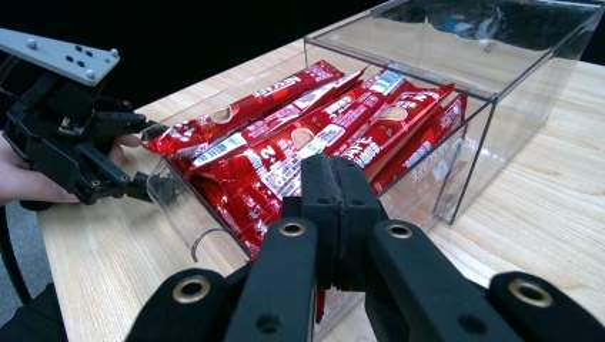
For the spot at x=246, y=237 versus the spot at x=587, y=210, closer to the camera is the spot at x=246, y=237.
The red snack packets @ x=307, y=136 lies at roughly 167 mm from the camera.
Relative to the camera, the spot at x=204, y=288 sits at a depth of 58 mm.
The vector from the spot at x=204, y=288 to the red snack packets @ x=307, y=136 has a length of 118 mm.
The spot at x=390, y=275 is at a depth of 63 mm.
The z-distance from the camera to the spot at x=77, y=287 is 233 mm.
